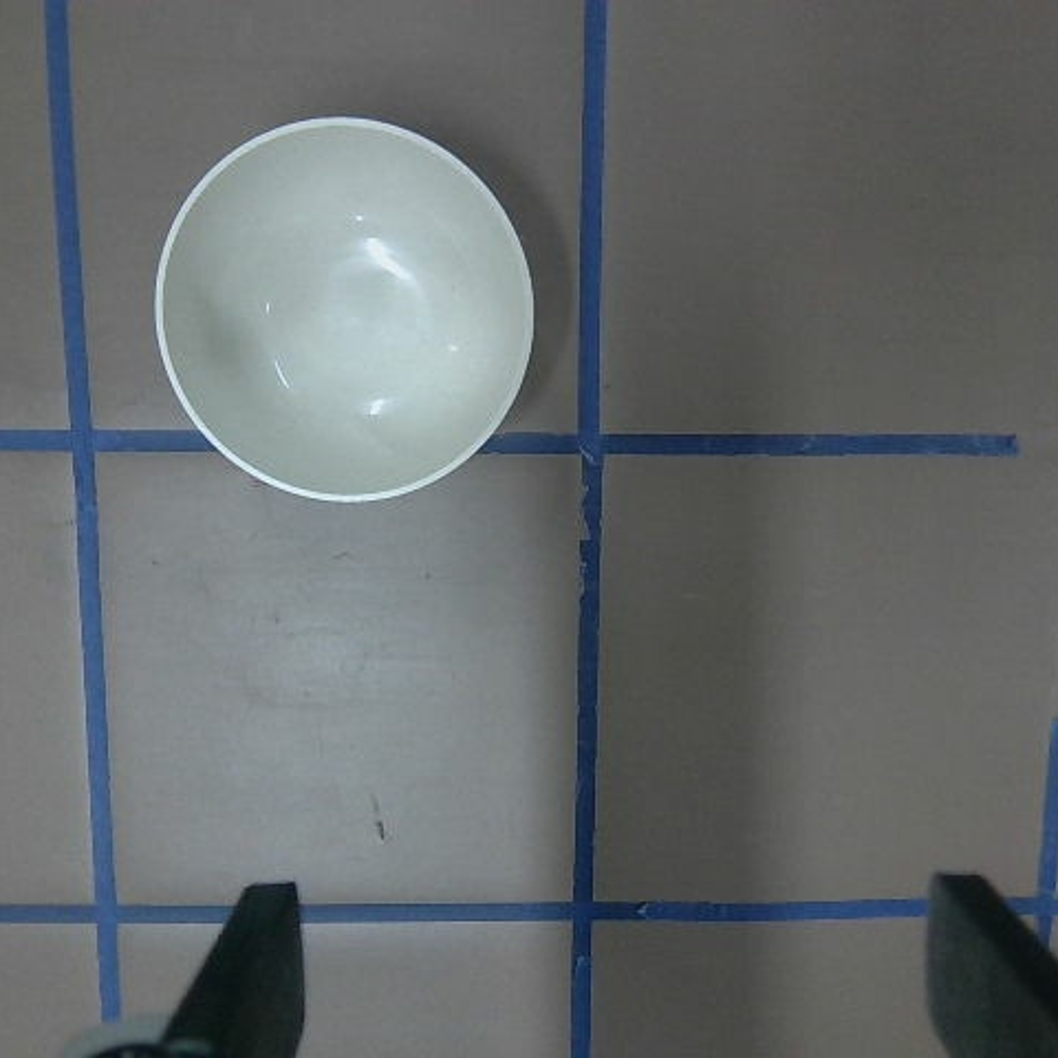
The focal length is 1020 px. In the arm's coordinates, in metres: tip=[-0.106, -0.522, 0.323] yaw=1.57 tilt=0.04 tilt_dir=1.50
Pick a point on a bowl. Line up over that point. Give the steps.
Bowl: at (342, 285)
Going straight down, the gripper lands at: (530, 570)
Error right in the image ≈ -0.084 m
Error up in the image ≈ 0.137 m
Image right, in the arm's axes = (cos(yaw), sin(yaw)) = (cos(1.57), sin(1.57)) = (0.001, 1.000)
Image up, in the arm's axes = (-sin(yaw), cos(yaw)) = (-1.000, 0.001)
Move = error right × image right + error up × image up = -0.084 × (0.001, 1.000) + 0.137 × (-1.000, 0.001) = (-0.137, -0.084) m
Goal = tip + move = (-0.106, -0.522) + (-0.137, -0.084) = (-0.243, -0.606) m
Length of the move = √((-0.137)² + (-0.084)²) = 0.161 m
Lined up already (within 0.02 m)? 0.161 ≥ 0.02, so no
